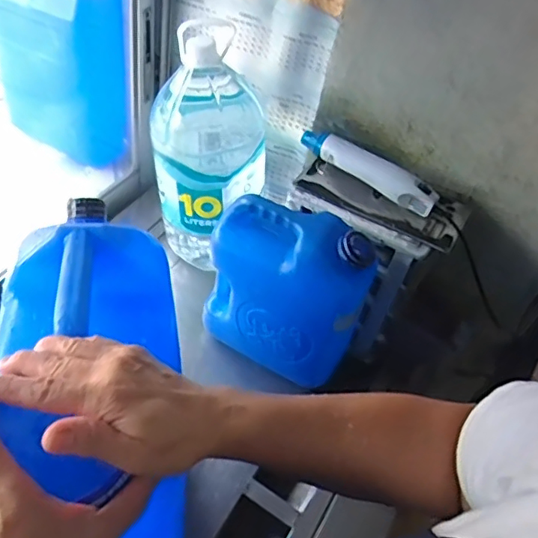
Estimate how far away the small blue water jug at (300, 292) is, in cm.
82.4
